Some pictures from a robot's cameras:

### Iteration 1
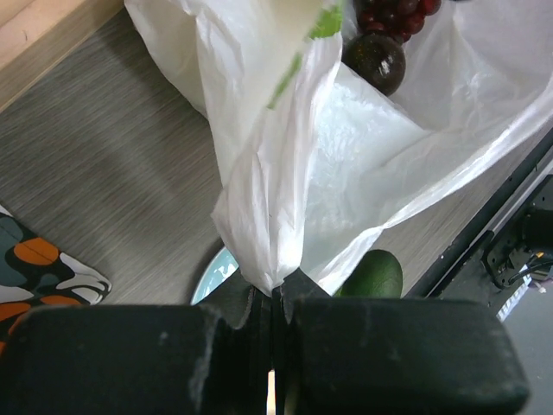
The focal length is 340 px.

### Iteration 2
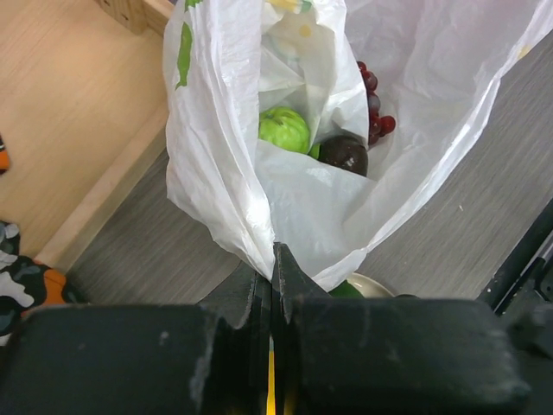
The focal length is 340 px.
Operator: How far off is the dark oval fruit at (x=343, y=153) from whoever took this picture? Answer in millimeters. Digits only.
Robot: 344
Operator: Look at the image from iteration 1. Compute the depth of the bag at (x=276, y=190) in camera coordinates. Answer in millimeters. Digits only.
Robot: 113
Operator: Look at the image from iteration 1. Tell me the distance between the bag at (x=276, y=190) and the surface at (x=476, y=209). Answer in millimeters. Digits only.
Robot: 443
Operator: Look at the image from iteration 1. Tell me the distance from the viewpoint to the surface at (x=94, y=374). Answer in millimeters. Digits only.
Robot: 30
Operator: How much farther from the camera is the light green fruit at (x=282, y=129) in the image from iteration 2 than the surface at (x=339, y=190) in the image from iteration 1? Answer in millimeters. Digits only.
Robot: 82
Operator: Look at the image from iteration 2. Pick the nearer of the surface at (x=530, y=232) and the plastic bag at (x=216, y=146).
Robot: plastic bag at (x=216, y=146)
